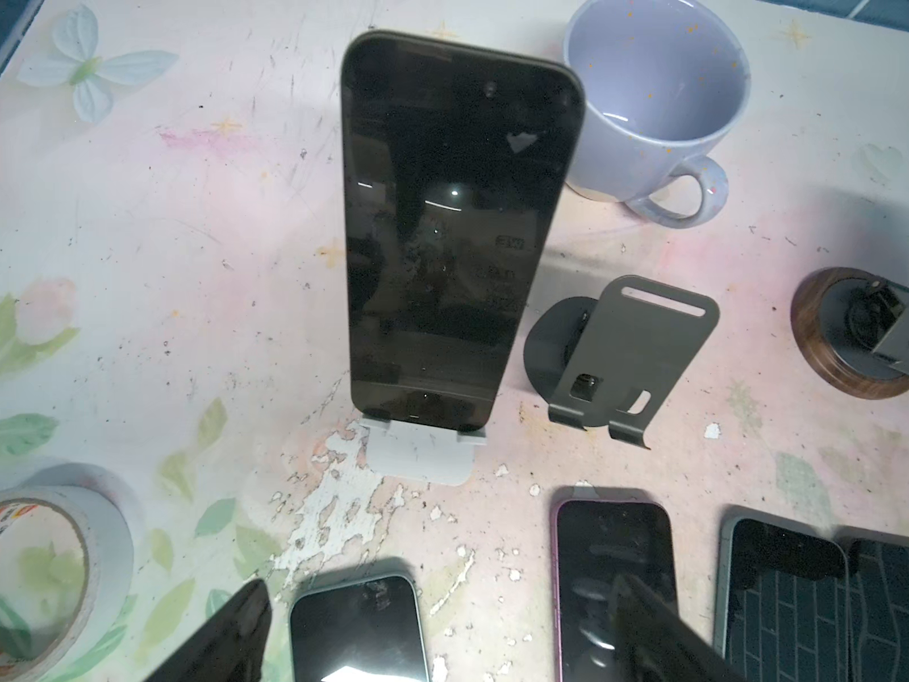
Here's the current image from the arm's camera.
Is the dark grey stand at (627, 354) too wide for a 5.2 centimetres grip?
yes
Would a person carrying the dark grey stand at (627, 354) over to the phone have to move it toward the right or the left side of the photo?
left
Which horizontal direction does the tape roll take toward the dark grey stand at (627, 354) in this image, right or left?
right
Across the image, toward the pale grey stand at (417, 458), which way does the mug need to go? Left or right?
left
